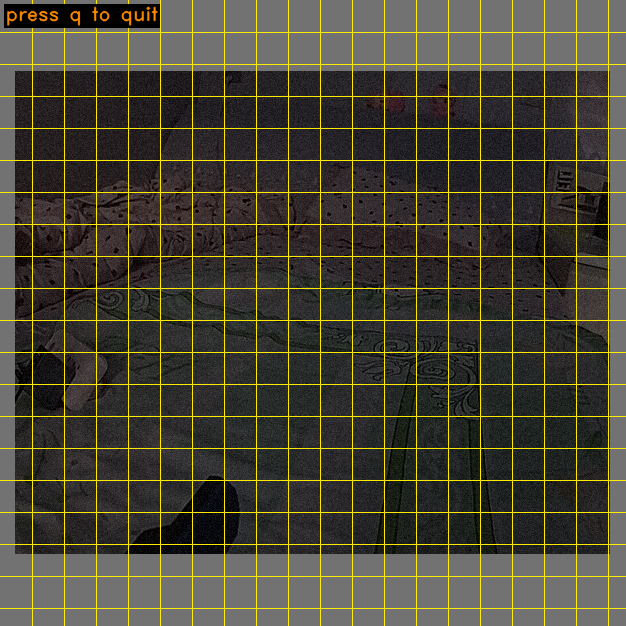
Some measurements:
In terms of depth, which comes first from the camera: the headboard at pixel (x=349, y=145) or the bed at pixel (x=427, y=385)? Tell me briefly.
The bed is nearer.
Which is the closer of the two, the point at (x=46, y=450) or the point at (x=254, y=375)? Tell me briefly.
The point at (x=46, y=450) is in front.
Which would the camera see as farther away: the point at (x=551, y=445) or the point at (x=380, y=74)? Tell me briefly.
Probably the point at (x=380, y=74).
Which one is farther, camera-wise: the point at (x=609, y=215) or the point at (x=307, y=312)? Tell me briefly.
My answer is the point at (x=609, y=215).
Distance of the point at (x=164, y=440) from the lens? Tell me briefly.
Maybe 47.1 cm.
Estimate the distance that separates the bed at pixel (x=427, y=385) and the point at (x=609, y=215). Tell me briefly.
I get 166.6 cm.
